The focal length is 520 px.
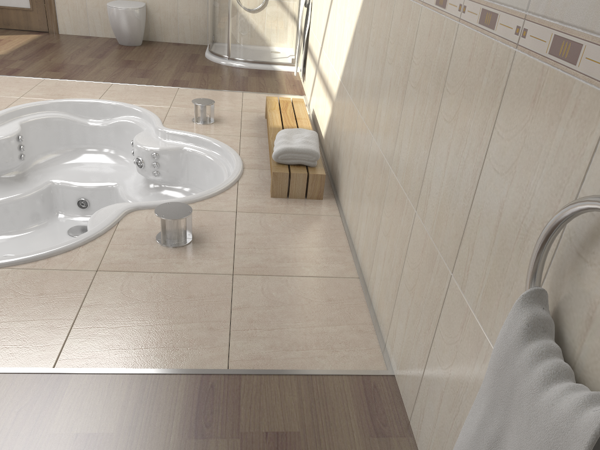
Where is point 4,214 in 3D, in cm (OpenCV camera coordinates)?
(-178, -7, 314)

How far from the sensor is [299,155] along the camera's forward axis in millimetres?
2549

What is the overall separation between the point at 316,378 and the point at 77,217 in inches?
97.5

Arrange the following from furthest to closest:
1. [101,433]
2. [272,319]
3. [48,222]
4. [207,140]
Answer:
1. [48,222]
2. [207,140]
3. [272,319]
4. [101,433]

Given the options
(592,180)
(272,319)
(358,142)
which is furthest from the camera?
(358,142)

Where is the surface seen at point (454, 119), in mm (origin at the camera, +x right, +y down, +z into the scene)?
(362, -246, 1218)

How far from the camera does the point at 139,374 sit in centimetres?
151

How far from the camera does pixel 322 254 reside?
2161mm

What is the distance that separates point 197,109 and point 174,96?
1.98ft

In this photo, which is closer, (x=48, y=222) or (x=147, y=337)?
(x=147, y=337)

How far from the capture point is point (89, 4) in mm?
5265

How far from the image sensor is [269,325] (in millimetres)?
1744

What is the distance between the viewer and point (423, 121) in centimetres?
142

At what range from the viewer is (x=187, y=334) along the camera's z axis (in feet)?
5.47

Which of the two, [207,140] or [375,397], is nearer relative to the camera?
[375,397]

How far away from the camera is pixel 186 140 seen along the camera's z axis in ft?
10.5

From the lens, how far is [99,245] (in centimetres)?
207

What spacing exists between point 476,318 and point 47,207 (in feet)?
10.0

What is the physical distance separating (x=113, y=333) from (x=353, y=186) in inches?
46.0

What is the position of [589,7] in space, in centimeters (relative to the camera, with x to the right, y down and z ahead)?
(42, -31, 75)

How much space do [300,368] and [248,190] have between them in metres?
1.23

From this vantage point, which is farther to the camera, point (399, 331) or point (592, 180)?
point (399, 331)

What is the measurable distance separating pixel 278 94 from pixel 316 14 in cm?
68
